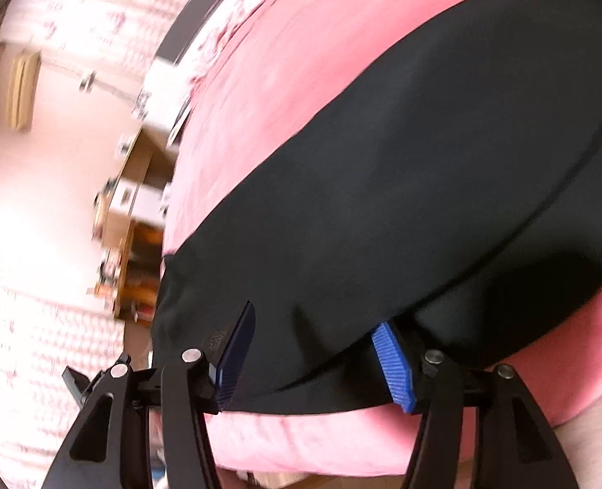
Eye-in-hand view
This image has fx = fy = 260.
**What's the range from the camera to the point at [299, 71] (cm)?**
The point at [299, 71] lies at roughly 33 centimeters from the camera.

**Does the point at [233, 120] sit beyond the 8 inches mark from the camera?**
Yes

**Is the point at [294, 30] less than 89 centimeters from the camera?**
Yes

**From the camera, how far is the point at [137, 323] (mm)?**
The point at [137, 323] has a depth from the camera of 1396 millimeters.

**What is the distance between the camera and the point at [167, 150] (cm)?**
Seen from the camera, the point at [167, 150] lies at a depth of 203 centimeters.

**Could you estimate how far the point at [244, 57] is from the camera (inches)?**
From where the picture was taken, the point at [244, 57] is about 24 inches away.

